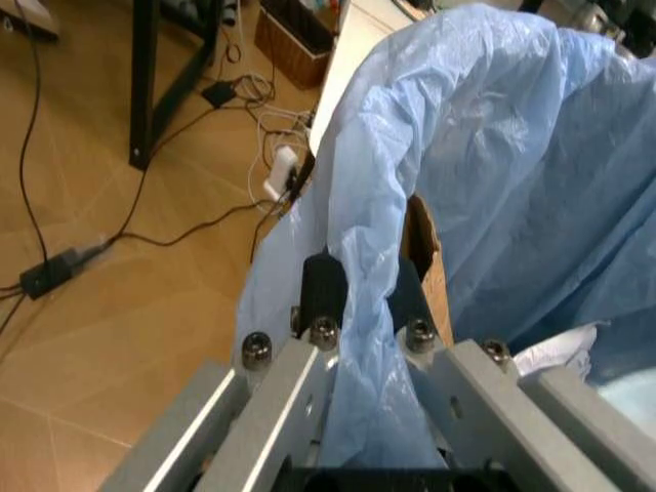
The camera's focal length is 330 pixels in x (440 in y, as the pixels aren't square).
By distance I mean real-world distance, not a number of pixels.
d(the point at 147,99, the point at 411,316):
116.8 centimeters
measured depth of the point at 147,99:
103.8 centimeters
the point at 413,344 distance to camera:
9.2 centimeters
